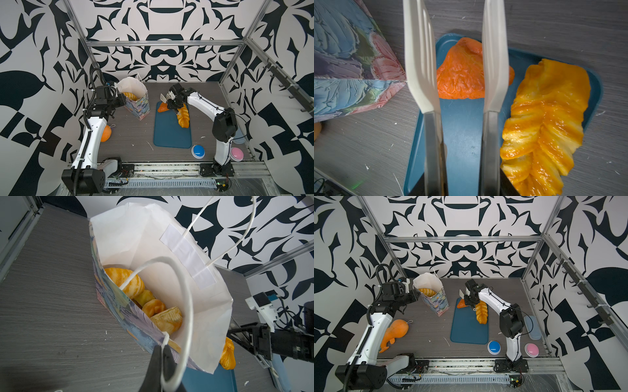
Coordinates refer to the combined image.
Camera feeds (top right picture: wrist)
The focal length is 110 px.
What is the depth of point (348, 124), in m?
0.317
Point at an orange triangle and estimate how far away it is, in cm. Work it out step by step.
Location: (460, 74)
Edges: (458, 41), (461, 98)
Apparent size = √((461 - 458)² + (98 - 41)²) = 57 px
Real size ≈ 8.7 cm
Depth = focal length × real size / apparent size = 110 × 8.7 / 57 = 16.8 cm
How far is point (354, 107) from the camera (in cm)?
19.7
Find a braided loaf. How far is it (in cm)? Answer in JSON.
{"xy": [548, 119], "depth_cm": 15.0}
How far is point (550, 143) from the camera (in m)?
0.151
